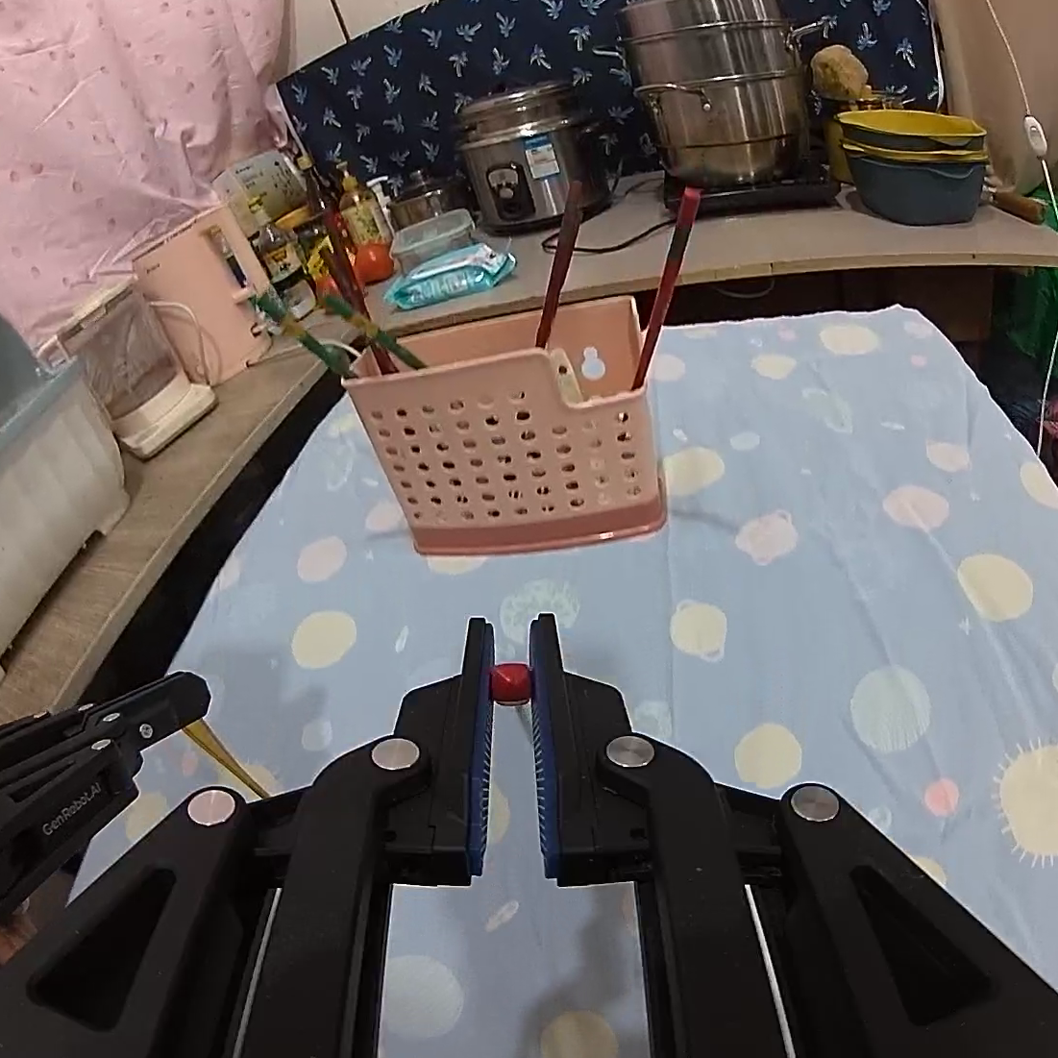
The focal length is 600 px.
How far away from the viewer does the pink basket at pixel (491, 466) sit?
38 cm.
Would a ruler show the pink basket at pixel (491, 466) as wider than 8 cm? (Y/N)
Y.
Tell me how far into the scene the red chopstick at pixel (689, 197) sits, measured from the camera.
24 cm.
